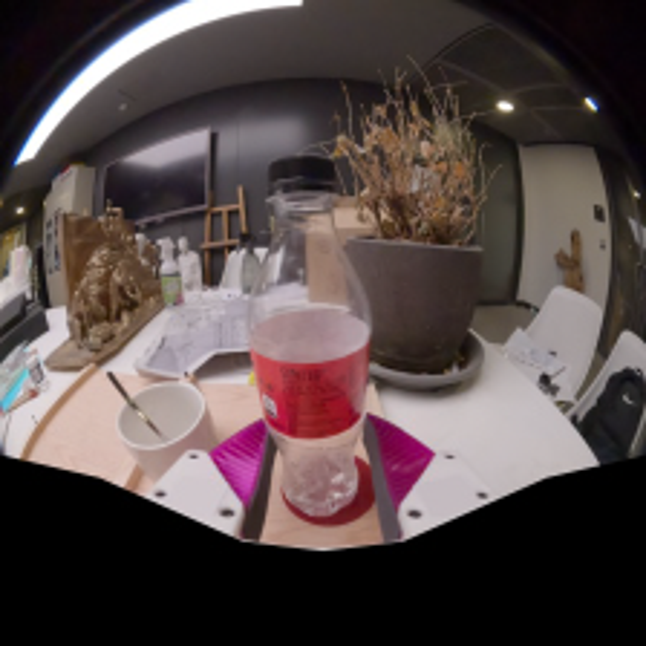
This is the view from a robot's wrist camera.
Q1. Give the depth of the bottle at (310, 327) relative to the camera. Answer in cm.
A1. The bottle at (310, 327) sits 9.3 centimetres from the camera.

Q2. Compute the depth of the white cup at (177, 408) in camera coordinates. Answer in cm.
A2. The camera sees the white cup at (177, 408) at a depth of 20.9 centimetres.

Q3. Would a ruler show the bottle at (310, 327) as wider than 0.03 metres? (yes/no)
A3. Yes

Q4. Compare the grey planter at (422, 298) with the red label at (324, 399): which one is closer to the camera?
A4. Of the grey planter at (422, 298) and the red label at (324, 399), the one in front from the camera's view is the red label.

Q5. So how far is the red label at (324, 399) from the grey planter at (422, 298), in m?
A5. The distance from the red label at (324, 399) to the grey planter at (422, 298) is 0.242 metres.

